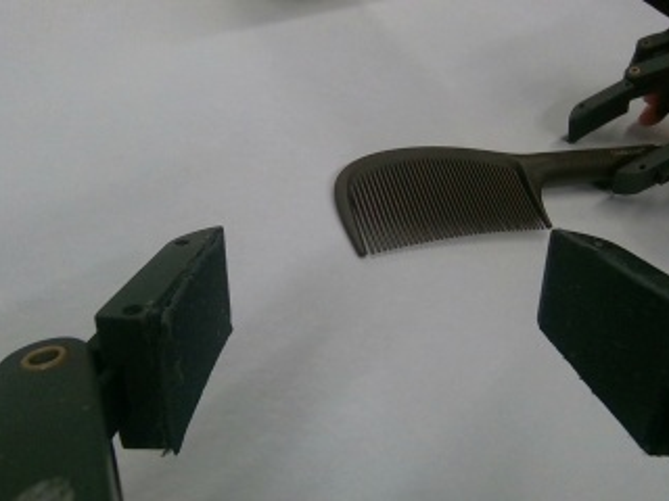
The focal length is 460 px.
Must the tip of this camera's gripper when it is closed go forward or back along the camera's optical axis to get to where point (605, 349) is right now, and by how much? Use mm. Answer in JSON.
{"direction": "back", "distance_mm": 28}

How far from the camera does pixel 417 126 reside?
0.807 ft

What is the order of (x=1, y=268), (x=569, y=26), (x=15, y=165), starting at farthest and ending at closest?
1. (x=569, y=26)
2. (x=15, y=165)
3. (x=1, y=268)

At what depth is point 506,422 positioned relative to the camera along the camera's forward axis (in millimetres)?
165

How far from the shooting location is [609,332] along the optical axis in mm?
83

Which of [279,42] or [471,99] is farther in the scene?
[471,99]

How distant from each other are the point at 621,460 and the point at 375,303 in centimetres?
11.2

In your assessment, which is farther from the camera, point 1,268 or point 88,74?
point 88,74

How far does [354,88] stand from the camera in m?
0.248

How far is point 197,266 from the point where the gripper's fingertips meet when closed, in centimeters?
4.6

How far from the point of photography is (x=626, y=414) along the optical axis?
0.079 m

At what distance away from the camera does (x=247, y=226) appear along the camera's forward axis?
0.584 feet

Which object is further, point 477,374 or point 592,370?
point 477,374

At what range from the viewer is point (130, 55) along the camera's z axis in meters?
0.212

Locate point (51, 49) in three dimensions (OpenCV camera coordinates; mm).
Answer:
(-125, -89, 200)

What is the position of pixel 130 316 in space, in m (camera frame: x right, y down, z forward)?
(-0.029, 0.009, 0.064)

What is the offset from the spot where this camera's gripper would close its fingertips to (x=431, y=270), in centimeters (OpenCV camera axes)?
(3.0, 0.6, 8.2)

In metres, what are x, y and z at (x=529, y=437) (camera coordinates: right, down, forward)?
(0.072, 0.069, 0.165)

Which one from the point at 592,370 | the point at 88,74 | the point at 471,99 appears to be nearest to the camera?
the point at 592,370

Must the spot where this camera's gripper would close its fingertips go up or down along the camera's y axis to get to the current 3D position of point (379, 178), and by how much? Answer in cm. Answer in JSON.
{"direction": "up", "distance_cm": 3.5}

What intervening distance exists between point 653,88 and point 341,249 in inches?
8.88

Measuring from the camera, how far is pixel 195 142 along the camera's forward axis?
194 mm

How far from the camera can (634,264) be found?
0.082m

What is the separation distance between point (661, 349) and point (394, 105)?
0.203 meters

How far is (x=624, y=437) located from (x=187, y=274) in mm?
185

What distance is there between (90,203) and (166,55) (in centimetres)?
9.4

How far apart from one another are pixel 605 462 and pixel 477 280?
0.083 meters
